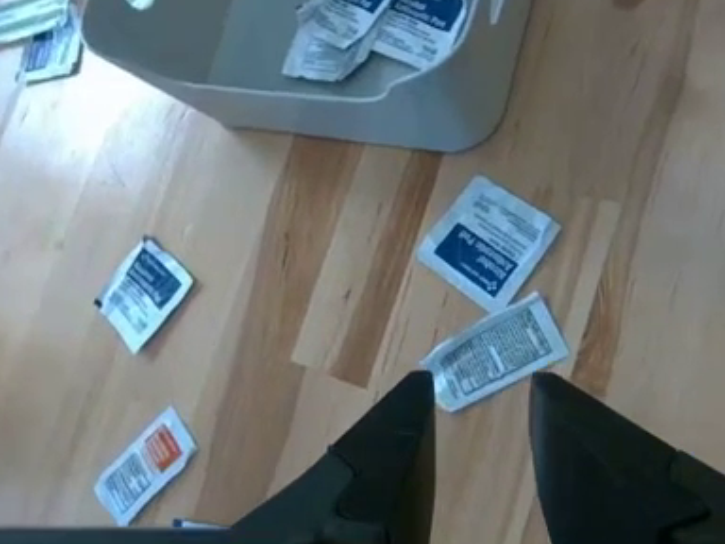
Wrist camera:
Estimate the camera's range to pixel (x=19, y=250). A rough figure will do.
41 centimetres
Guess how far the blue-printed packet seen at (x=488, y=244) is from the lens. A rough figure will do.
28 centimetres
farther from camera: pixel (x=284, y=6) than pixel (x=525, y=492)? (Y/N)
Y
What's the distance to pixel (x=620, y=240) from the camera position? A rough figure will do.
25 centimetres
